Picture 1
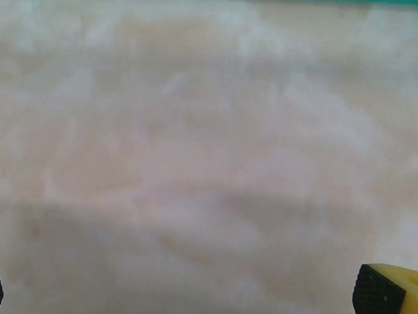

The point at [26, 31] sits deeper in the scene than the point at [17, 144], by 4 centimeters.
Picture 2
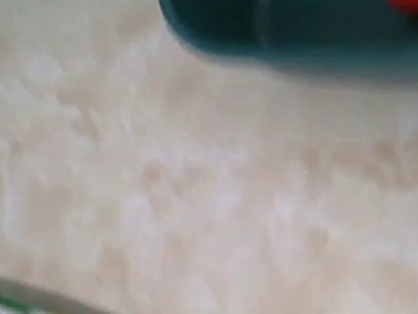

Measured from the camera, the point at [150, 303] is 34 centimeters away.
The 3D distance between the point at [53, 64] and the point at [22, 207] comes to 9 centimeters.
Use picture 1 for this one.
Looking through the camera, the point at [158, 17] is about 21 centimeters away.
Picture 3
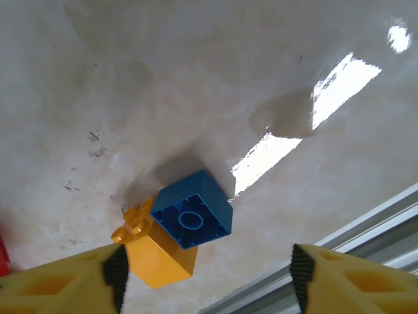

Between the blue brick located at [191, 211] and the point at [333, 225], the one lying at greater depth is the point at [333, 225].
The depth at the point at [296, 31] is 10 centimeters.
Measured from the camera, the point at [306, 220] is 15 centimeters away.
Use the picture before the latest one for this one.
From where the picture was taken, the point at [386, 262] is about 27 centimeters away.
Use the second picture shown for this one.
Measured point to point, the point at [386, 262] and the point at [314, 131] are 7 centimeters apart.
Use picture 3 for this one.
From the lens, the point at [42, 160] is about 16 centimeters away.
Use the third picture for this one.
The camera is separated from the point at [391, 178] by 13 centimeters.
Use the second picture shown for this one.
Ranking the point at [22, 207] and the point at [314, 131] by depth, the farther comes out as the point at [22, 207].
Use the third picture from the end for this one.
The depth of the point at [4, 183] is 15 centimeters.
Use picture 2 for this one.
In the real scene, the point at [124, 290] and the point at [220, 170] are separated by 9 centimeters, point to point.
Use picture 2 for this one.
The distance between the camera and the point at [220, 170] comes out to 33 centimeters.
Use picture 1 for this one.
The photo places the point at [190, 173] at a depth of 16 centimeters.
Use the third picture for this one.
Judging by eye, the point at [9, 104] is 14 centimeters from the camera.
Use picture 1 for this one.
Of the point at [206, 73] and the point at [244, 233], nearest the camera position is the point at [244, 233].
